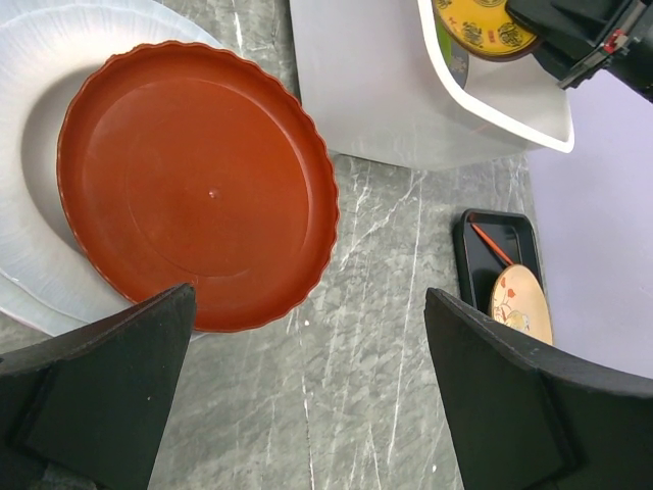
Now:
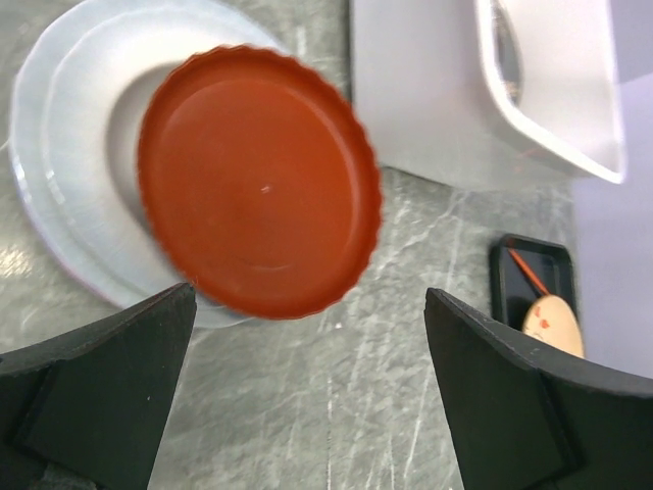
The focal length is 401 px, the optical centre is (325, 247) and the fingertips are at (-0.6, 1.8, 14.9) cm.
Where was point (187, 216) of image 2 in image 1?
[126, 233]
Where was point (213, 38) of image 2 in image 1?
[134, 36]
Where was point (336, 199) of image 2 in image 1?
[289, 196]
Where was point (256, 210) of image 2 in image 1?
[204, 218]
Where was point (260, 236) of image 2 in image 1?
[212, 244]
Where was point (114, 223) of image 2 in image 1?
[43, 251]
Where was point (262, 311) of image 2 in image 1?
[222, 324]
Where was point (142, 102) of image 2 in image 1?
[58, 116]
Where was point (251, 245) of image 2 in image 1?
[203, 255]
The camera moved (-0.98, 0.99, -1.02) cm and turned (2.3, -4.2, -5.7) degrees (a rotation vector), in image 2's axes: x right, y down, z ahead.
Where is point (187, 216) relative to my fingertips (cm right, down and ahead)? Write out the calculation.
In image 1: (126, 233)
Lens distortion: small
With the camera's turn undone = (126, 233) rotated by (-2.3, 4.2, 5.7) degrees = (163, 232)
Disparity in x = 163 - 187 = -24 px
Pixels from centre = 163 - 325 = -162 px
Depth = (focal length * move right - pixels from centre * move ahead) / disparity = (401 * (-0.98) - (-162) * (-1.02)) / (-24) = (-392.98 - 165.24) / (-24) = -558.22 / (-24) = 23.3 cm
Right of the camera = (x - centre x) * depth / focal length = (187 - 325) * 23.3 / 401 = -8.0 cm
Down from the camera = (y - centre y) * depth / focal length = (216 - 247) * 23.3 / 401 = -1.8 cm
Offset = (right, down, depth) - fingertips = (-8.0, -1.8, 23.3) - (-0.6, 1.8, 14.9) = (-7.4, -3.6, 8.4) cm
Between the fingers? no
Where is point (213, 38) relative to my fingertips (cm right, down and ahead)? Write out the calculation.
In image 1: (134, 36)
Lens distortion: small
With the camera's turn undone = (134, 36) rotated by (-2.3, 4.2, 5.7) degrees = (192, 46)
Disparity in x = 192 - 213 = -21 px
Pixels from centre = 192 - 325 = -133 px
Depth = (focal length * move right - pixels from centre * move ahead) / disparity = (401 * (-0.98) - (-133) * (-1.02)) / (-21) = (-392.98 - 135.66) / (-21) = -528.64 / (-21) = 25.2 cm
Right of the camera: about -7.1 cm
Down from the camera: about -13.3 cm
Offset = (right, down, depth) - fingertips = (-7.1, -13.3, 25.2) - (-0.6, 1.8, 14.9) = (-6.5, -15.1, 10.3) cm
Between the fingers? no
